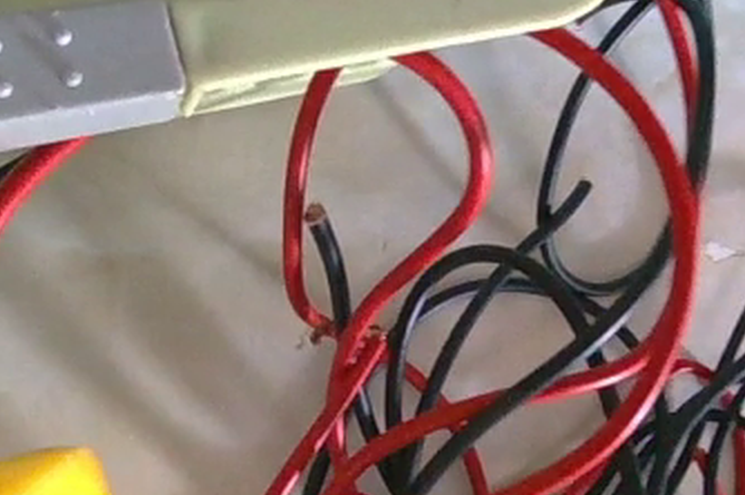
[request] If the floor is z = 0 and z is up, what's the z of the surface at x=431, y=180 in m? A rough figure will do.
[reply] Approximately 0.00 m.
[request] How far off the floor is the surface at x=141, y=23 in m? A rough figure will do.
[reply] Approximately 0.08 m.
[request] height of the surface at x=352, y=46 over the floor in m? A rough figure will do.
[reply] Approximately 0.08 m.
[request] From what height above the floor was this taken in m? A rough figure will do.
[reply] Approximately 0.18 m.
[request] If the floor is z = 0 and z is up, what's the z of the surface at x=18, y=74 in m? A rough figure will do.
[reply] Approximately 0.08 m.
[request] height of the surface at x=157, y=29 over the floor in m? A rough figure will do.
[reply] Approximately 0.08 m.
